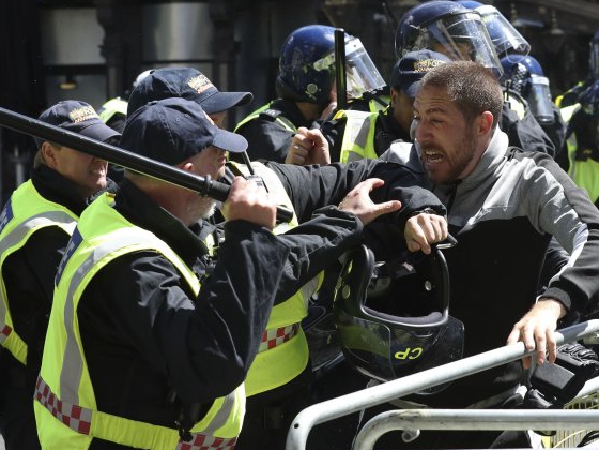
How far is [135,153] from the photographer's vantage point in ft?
20.6

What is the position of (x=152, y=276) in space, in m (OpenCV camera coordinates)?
(-0.33, 0.12, 6.10)

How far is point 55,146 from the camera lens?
886 cm

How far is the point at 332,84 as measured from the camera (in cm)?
1207

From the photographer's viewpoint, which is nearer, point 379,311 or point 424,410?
point 424,410

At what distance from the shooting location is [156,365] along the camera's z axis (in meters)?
6.09

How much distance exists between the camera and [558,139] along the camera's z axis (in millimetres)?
17524

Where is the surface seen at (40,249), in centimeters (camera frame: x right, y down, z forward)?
(-79, 7, 836)

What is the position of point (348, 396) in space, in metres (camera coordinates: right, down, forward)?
(0.10, 0.37, 5.86)

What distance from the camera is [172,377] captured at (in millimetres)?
5996

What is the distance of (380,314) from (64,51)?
37.0 metres

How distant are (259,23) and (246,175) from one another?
34.8m

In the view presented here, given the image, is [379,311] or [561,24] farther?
[561,24]

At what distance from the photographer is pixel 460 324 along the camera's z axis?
7520 millimetres

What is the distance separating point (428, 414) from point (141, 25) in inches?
1478

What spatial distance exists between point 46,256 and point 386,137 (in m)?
1.75

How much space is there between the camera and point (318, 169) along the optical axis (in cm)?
809

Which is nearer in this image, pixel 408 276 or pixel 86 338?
pixel 86 338

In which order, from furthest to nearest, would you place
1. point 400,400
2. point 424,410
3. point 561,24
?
point 561,24
point 400,400
point 424,410

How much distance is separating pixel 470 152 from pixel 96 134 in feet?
4.90

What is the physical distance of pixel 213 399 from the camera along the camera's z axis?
612cm

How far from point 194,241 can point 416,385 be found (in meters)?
0.65

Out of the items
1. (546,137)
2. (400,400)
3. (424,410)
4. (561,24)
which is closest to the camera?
(424,410)
